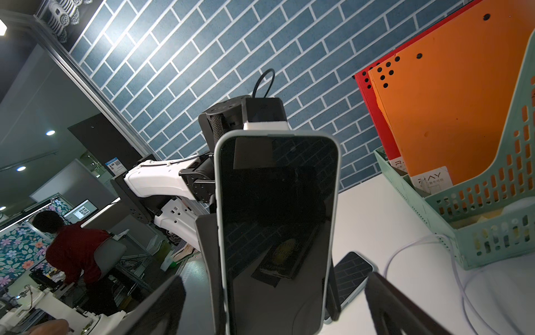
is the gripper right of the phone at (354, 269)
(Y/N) N
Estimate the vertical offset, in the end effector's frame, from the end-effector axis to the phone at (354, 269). down 27.0cm
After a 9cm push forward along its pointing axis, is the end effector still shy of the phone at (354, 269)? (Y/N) Y
